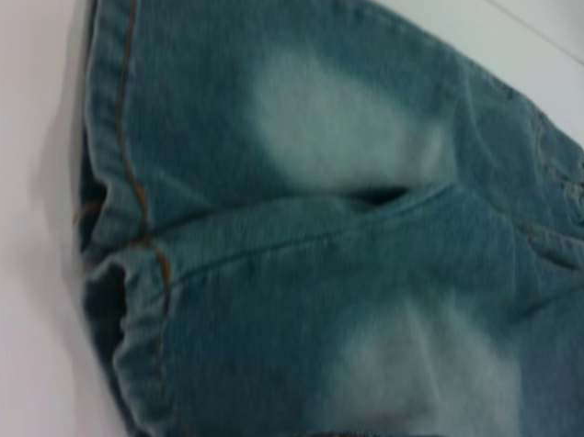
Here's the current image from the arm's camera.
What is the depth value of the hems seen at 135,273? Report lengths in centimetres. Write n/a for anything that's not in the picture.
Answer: 16.9
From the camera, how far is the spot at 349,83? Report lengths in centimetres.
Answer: 33.4
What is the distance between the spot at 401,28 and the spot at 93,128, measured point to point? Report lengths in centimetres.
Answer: 25.8
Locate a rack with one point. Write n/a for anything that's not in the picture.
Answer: n/a
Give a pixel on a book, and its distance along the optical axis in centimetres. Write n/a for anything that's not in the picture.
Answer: n/a
